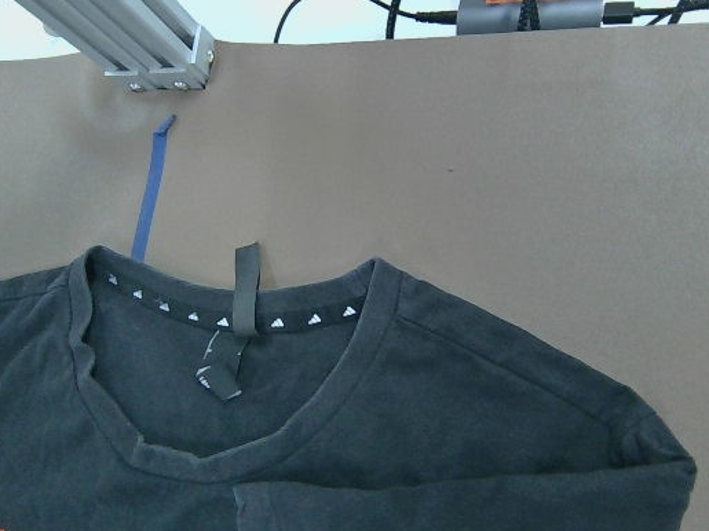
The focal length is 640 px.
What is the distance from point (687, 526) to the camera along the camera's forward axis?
270mm

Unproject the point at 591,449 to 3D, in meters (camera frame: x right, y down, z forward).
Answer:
(0.104, 0.081, 0.283)

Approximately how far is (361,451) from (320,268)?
0.325 feet

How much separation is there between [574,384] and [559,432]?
2.3 cm

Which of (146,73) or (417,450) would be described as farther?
(146,73)

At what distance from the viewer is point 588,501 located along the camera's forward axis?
0.266m

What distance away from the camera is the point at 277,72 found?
1.265 ft

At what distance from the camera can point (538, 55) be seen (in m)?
0.338

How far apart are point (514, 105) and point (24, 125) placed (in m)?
0.332

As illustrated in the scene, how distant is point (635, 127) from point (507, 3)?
15.9 centimetres

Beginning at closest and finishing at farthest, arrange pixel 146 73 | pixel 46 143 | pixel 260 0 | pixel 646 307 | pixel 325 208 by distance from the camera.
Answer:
pixel 646 307
pixel 325 208
pixel 146 73
pixel 46 143
pixel 260 0

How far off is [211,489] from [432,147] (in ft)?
0.707

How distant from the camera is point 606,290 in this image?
303 millimetres

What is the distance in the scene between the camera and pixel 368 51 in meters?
0.370

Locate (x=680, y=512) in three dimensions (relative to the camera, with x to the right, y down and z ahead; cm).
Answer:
(12.8, 9.7, 25.3)

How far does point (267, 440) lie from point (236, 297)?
0.079m

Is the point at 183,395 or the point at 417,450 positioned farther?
the point at 183,395

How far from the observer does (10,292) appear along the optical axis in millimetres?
403

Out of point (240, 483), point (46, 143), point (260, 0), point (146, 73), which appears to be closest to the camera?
point (240, 483)

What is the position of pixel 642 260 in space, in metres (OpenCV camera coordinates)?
(0.135, -0.002, 0.301)

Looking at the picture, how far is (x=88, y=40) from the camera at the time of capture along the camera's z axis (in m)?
0.355

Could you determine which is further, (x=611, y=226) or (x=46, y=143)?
(x=46, y=143)

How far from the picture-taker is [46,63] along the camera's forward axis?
0.446 metres
